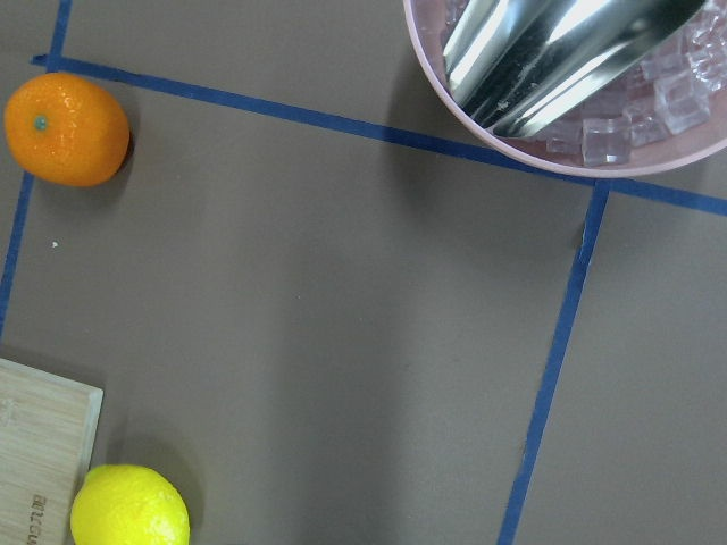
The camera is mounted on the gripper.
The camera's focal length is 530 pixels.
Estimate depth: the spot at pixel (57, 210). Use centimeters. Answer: 39.2
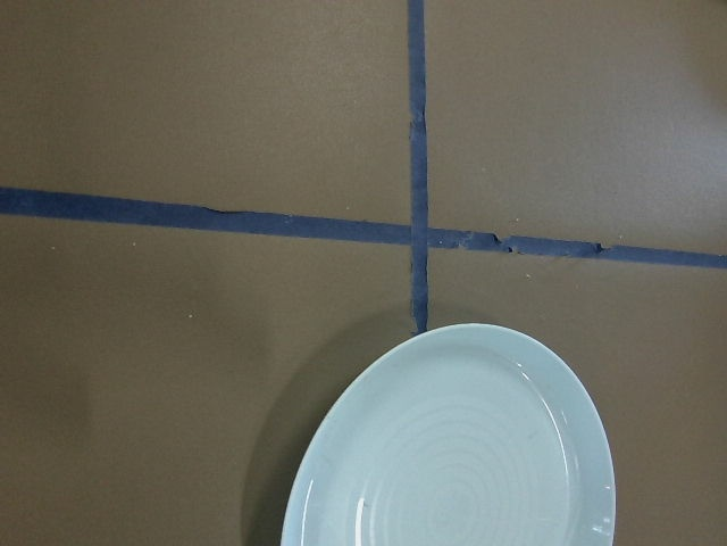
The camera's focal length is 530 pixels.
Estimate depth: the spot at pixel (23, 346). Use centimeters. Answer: 19.9
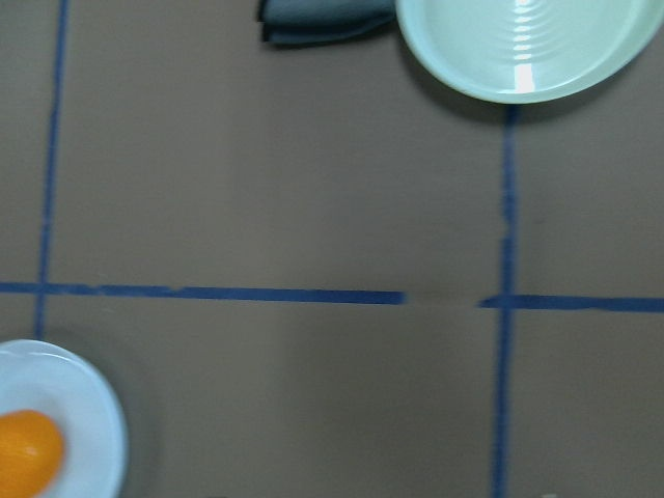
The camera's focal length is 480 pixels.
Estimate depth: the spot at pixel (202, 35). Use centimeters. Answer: 41.3
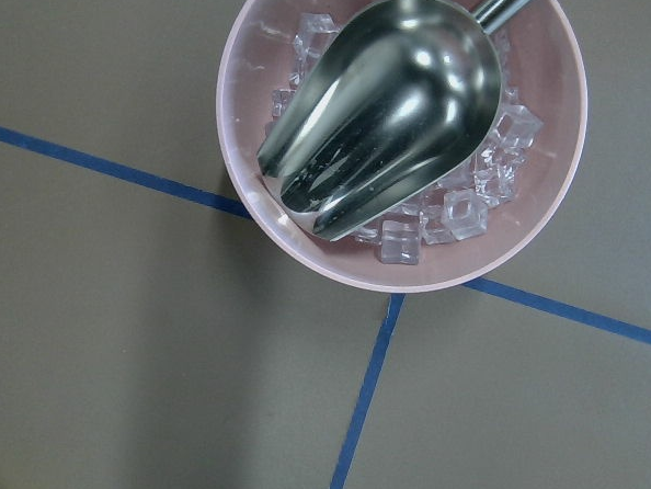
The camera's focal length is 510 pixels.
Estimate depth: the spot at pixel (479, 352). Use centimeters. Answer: 37.2
